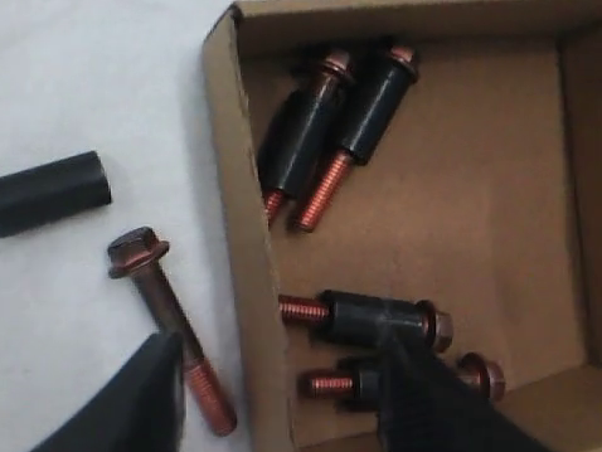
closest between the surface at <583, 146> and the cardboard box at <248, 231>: The cardboard box at <248, 231>.
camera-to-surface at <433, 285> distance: 0.235 meters.
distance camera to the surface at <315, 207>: 0.205 meters.
